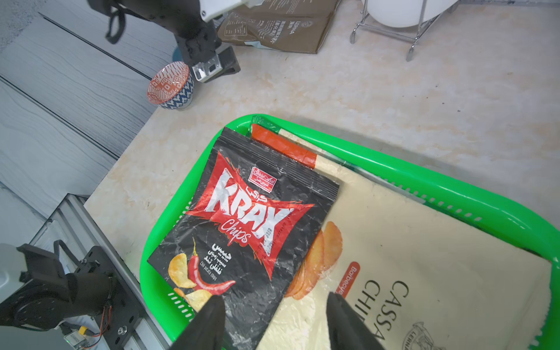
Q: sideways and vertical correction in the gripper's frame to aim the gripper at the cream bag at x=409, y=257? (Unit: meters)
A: In the end effector's frame, pointing the fingers straight at the cream bag at x=409, y=257 calls for a shift of 0.110 m to the right and 0.034 m down.
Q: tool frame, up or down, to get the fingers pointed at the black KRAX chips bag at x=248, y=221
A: For pointing at the black KRAX chips bag at x=248, y=221, the required vertical shift in the tool frame is down.
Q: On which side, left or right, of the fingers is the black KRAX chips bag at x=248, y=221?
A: It's left for the black KRAX chips bag at x=248, y=221.
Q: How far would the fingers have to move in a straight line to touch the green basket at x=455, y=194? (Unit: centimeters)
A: Roughly 18.2 cm.
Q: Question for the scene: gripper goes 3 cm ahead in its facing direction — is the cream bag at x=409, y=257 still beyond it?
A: Yes
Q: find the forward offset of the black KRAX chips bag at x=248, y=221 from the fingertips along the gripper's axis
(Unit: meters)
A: I'd say 0.119 m.
